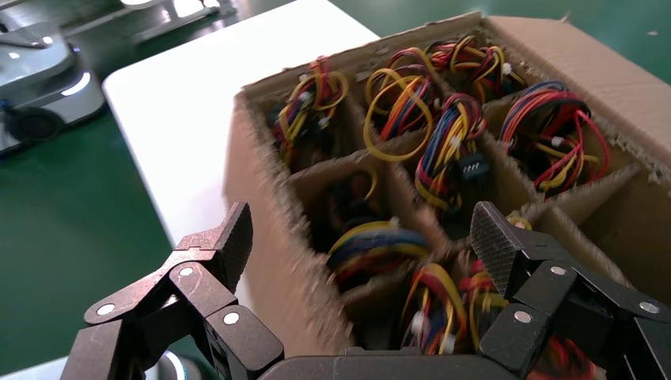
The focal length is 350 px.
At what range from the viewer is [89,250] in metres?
1.210

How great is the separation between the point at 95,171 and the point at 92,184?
0.221 ft

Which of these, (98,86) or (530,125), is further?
(98,86)

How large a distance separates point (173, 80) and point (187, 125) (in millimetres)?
150

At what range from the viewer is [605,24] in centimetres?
171.1

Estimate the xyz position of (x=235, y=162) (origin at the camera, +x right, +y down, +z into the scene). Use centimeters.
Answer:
(-9.1, -2.7, 30.6)

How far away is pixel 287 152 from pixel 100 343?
217 millimetres

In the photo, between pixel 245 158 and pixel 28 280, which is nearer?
pixel 245 158

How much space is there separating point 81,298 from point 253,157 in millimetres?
1226

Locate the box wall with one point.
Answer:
(269,260)

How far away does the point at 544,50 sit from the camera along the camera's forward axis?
304 mm

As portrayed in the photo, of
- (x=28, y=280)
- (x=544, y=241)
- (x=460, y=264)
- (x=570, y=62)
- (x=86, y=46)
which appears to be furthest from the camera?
(x=86, y=46)

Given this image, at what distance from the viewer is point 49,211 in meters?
1.299

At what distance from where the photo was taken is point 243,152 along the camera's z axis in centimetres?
28.1

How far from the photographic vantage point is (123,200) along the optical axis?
1.316 m

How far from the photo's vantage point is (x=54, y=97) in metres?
1.378

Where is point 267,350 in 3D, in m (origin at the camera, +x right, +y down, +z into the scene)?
(-0.015, 0.034, 0.075)

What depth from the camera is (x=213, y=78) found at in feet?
2.295
